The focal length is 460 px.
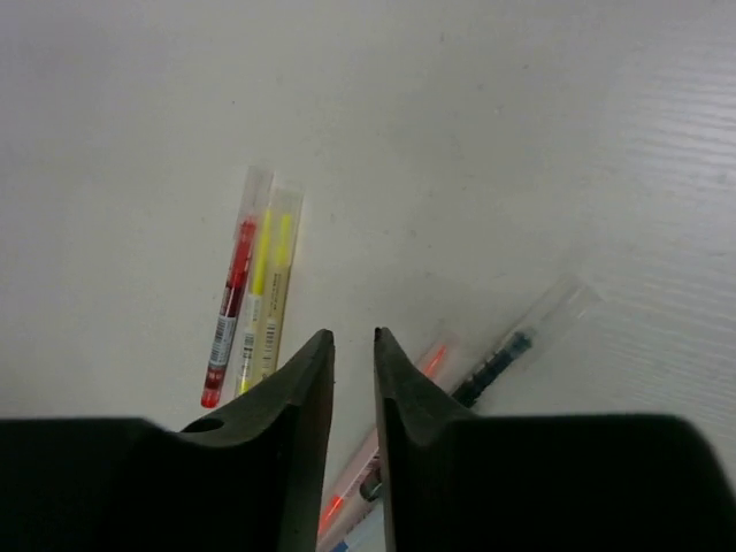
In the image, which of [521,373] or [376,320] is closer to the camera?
[521,373]

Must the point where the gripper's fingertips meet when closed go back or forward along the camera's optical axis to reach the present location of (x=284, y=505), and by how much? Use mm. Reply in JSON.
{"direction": "back", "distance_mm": 86}

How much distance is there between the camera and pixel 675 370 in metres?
0.162

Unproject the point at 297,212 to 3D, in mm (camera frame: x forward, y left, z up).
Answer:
(234, 38, 35)

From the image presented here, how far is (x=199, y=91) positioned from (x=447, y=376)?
0.213 meters

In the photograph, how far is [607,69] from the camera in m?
0.167

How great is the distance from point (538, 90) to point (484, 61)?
2.6 cm

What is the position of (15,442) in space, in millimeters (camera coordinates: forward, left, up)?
(33, 26, -12)

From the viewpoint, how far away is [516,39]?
7.14 inches

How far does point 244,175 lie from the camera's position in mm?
250

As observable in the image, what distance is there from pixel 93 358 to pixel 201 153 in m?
0.176

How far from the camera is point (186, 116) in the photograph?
27.0 centimetres

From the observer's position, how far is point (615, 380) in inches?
6.72

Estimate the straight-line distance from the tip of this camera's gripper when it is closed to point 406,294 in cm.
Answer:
6.4

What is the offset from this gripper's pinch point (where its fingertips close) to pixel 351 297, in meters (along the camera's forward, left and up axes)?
(0.073, 0.004, 0.010)

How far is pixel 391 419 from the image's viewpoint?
0.079m

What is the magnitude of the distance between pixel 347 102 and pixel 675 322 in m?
0.167

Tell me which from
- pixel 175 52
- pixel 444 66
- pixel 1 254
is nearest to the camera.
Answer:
pixel 444 66

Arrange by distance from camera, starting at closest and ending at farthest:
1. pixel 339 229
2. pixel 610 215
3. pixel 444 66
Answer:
pixel 610 215 → pixel 444 66 → pixel 339 229

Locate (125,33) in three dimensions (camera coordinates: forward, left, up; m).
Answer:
(0.293, 0.159, 0.160)

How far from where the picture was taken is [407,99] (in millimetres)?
204

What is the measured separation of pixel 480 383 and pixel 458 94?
0.403 ft

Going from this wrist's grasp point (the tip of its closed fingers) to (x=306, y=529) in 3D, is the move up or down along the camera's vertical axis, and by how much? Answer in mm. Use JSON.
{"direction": "down", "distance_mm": 27}

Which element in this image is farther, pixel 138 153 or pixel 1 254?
pixel 1 254

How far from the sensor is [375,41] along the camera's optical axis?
0.690ft

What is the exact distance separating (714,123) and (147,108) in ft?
0.971

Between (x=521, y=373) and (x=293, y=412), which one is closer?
(x=293, y=412)
